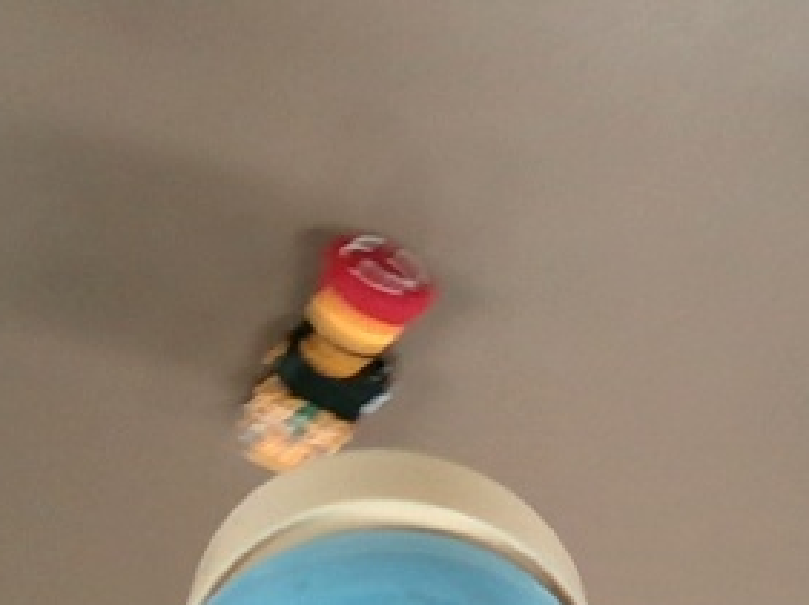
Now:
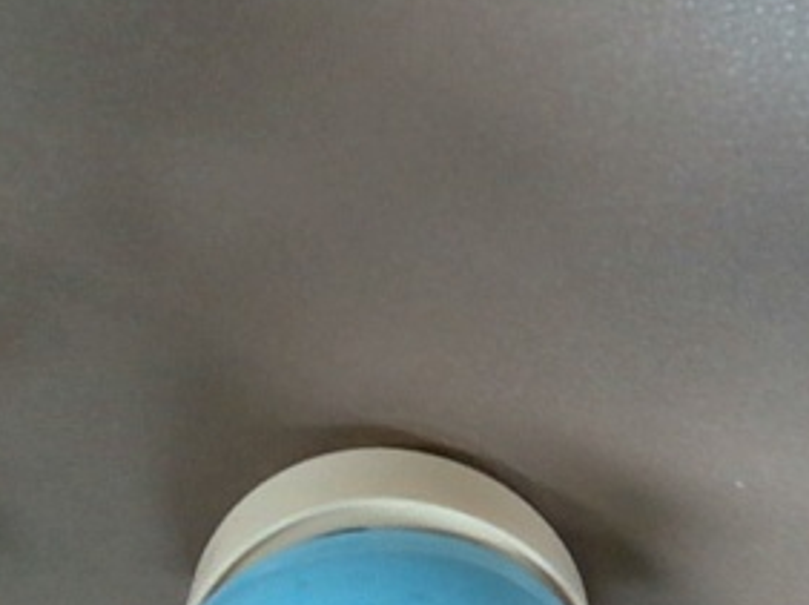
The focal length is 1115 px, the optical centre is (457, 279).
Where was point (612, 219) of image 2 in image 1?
[736, 148]
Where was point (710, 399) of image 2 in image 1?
[780, 217]
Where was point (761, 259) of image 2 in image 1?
[796, 158]
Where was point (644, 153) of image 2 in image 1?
[747, 121]
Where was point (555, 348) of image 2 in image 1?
[717, 202]
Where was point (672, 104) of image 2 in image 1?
[757, 101]
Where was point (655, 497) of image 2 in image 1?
[761, 260]
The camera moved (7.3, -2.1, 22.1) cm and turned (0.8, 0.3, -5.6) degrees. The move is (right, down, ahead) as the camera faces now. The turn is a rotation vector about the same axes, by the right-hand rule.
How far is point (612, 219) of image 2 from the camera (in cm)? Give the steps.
Match in image 1: (736, 148)
Lens distortion: small
Without the rotation = (736, 148) rotated by (-0.8, -0.3, 5.6) degrees = (740, 191)
Disparity in x = 740 - 612 = 128 px
Pixels from centre = 740 - 457 = 283 px
Depth = (focal length * move right - pixels from centre * move ahead) / disparity = (1115 * 7.3 - 283 * 22.1) / 128 = (8139.5 - 6254.3) / 128 = 1885.2 / 128 = 14.7 cm
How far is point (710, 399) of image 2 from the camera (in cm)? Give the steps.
Match in image 1: (780, 217)
Lens distortion: small
Without the rotation = (780, 217) rotated by (-0.8, -0.3, 5.6) degrees = (777, 264)
Disparity in y = 264 - 399 = -135 px
Pixels from centre = 264 - 279 = -15 px
Depth = (focal length * move down - pixels from centre * move ahead) / disparity = (1115 * (-2.1) - (-15) * 22.1) / (-135) = (-2341.5 - (-331.5)) / (-135) = -2010 / (-135) = 14.9 cm
